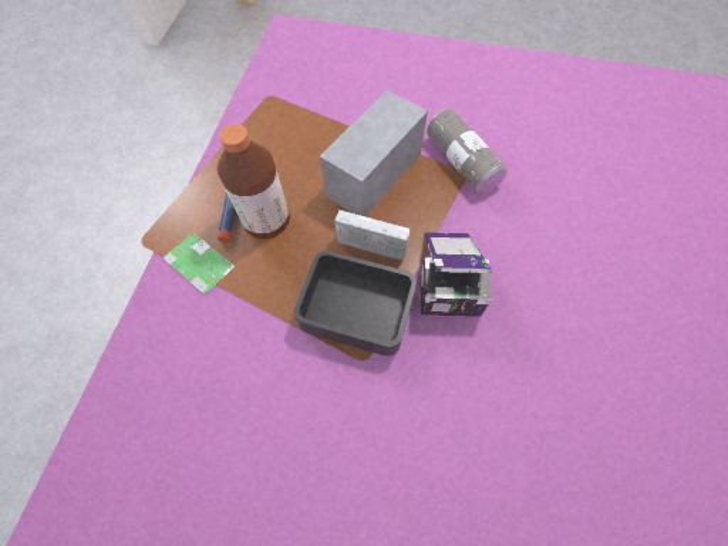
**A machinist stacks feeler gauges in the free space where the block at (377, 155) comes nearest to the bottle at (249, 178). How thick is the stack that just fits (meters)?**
About 0.058 metres

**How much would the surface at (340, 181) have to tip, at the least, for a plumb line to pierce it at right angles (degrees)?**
About 90 deg

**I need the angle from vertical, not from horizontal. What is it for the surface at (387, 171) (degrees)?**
About 0 deg

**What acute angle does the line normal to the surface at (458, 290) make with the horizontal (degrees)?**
About 88 deg

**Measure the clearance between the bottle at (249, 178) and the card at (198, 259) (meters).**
About 0.048 metres

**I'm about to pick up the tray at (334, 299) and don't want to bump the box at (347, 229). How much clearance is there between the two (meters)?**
About 0.034 metres

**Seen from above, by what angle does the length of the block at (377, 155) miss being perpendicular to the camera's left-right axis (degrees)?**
About 38 deg

